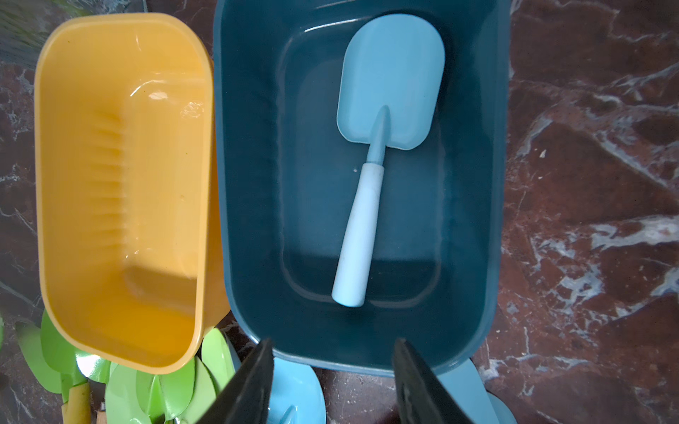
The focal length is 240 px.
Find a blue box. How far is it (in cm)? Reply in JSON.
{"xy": [256, 183], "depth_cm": 18.9}
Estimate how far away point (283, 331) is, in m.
0.169
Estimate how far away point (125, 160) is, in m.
0.254
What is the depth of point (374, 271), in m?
0.203
